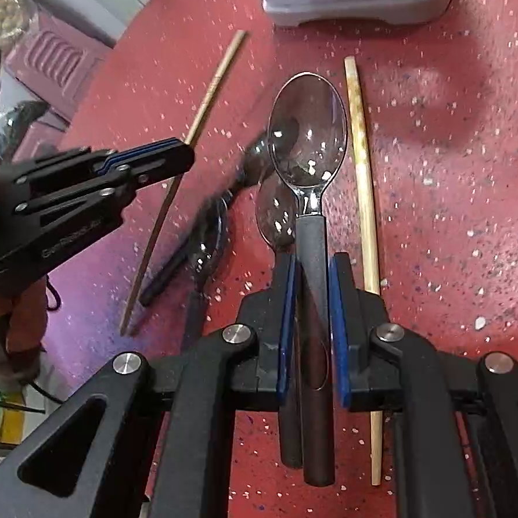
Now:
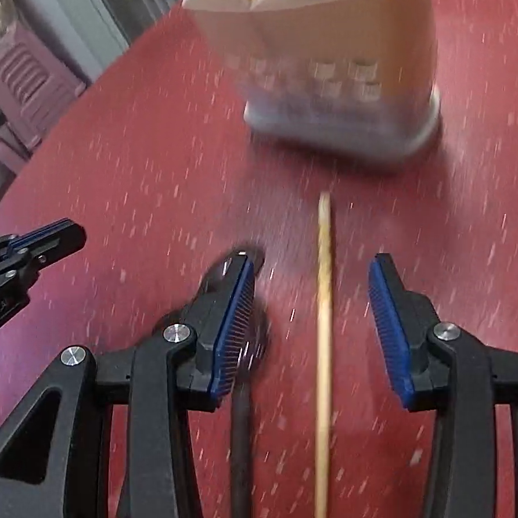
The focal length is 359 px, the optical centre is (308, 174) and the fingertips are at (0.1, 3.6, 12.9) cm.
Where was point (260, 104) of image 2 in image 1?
out of view
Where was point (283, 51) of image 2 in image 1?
out of view
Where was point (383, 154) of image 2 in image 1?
[402, 9]
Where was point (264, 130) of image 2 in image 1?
[285, 15]
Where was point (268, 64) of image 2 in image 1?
out of view
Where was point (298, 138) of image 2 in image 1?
[318, 14]
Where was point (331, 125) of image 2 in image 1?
out of view
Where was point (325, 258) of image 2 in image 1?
[357, 113]
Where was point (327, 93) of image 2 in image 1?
out of view
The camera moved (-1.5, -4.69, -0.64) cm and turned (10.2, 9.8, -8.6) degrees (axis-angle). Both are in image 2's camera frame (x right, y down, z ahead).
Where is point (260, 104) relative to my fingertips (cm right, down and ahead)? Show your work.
Match in image 1: out of view, so can't triangulate
Depth by eye ≈ 25.3 cm
Right of the camera = (x − centre x) × depth / focal length = (260 − 308) × 25.3 / 359 = -3.4 cm
Down from the camera = (y − centre y) × depth / focal length = (104 − 174) × 25.3 / 359 = -4.9 cm
From the fingertips = (right, down, depth) − fingertips = (-3.4, -4.9, 25.3) − (0.1, 3.6, 12.9) = (-3.5, -8.5, 12.4) cm
Between the fingers? no
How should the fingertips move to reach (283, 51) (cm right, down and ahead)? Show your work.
Match in image 1: out of view, so can't triangulate
Depth by eye ≈ 18.8 cm
Right of the camera ≈ -1.4 cm
Down from the camera ≈ -6.8 cm
From the fingertips = (right, down, depth) − fingertips = (-1.4, -6.8, 18.8) − (0.1, 3.6, 12.9) = (-1.5, -10.4, 5.9) cm
Between the fingers? no
